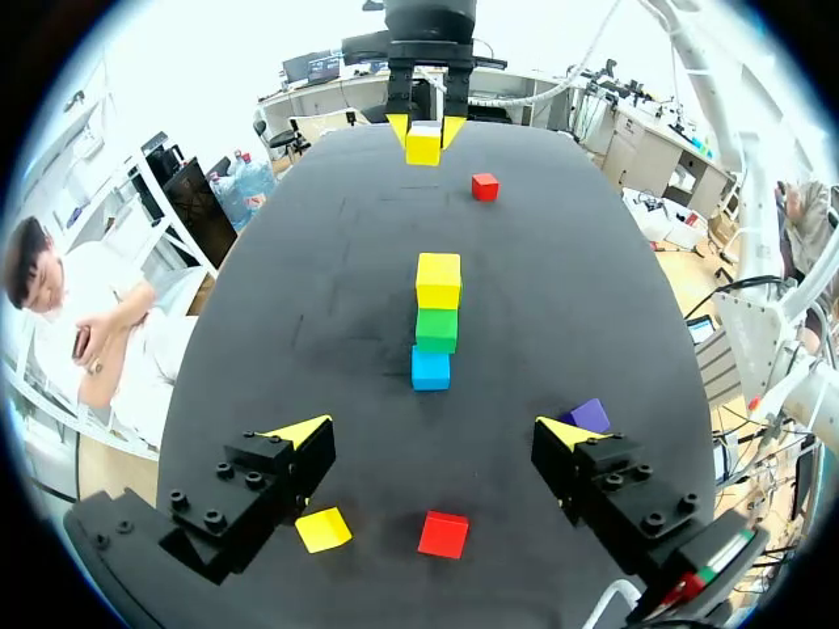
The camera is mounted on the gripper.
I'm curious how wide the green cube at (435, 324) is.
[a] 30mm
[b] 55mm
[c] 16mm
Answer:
[a] 30mm
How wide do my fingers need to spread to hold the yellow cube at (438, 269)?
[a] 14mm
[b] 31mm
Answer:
[b] 31mm
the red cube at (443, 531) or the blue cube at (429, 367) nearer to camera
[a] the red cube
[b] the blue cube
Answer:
[a] the red cube
